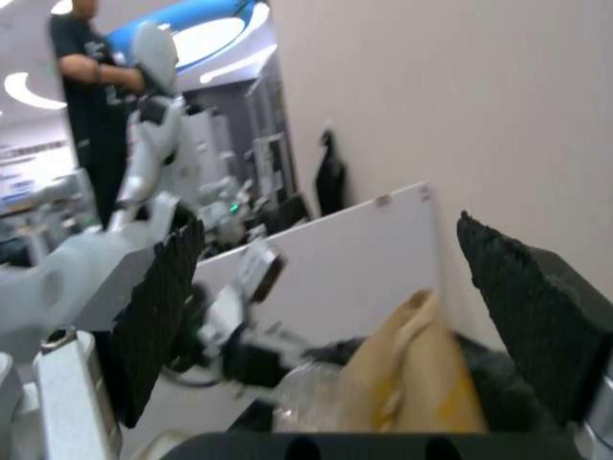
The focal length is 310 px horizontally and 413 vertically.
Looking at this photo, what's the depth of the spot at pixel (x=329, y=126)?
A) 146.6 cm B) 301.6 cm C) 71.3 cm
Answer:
A
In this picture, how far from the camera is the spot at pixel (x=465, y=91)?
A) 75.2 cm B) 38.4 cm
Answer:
A
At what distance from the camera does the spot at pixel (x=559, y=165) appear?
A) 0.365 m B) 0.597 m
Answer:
B
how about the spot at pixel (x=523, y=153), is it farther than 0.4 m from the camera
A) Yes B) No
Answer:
A
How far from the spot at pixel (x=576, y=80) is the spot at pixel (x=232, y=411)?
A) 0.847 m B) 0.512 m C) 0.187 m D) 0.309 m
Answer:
A
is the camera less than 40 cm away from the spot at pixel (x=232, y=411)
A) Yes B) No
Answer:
B
